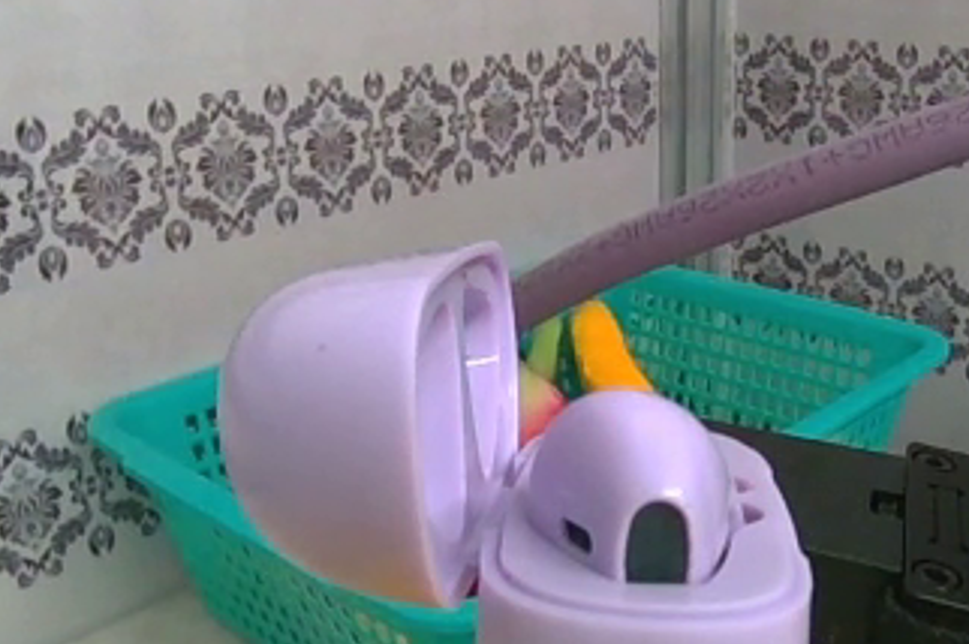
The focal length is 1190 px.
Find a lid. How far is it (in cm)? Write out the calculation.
Location: (371, 386)
Endpoints: (368, 266), (368, 594)
Apparent size = 594 - 266 = 328 px
Real size ≈ 2.0 cm
Depth = focal length × real size / apparent size = 1190 × 2.0 / 328 = 7.3 cm
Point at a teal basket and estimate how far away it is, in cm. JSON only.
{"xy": [756, 356], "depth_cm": 67.5}
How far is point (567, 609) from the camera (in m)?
0.065
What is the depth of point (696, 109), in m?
0.791
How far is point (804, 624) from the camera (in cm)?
6.9
